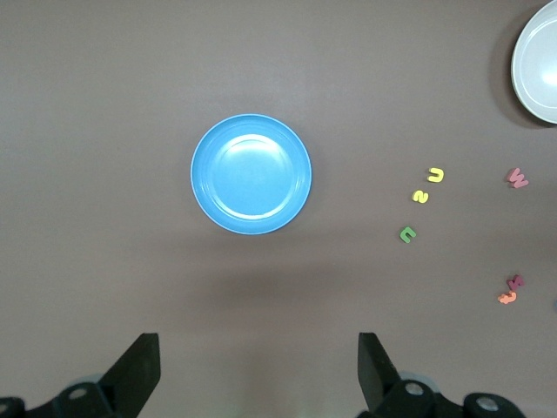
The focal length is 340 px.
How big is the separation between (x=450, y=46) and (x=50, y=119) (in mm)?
666

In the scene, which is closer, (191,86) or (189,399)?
(191,86)

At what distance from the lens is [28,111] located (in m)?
0.55

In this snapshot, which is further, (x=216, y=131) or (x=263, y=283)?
(x=263, y=283)

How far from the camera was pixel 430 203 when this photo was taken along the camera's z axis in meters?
0.59

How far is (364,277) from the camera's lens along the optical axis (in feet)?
2.00

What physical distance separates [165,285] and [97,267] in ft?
0.40

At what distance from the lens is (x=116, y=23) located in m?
0.53

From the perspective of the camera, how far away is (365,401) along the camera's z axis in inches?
25.73

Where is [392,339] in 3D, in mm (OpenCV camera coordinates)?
(209, 238, 632)

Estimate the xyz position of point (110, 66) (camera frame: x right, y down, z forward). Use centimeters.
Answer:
(-27.6, -23.6, 53.9)

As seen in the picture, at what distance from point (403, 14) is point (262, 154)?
0.32 m

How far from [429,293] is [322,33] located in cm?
49.0

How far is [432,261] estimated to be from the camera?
60.9cm

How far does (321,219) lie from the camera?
1.937 ft

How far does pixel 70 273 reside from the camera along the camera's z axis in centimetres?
59.6

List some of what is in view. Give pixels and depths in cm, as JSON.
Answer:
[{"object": "blue plate", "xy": [251, 174], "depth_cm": 56.9}]
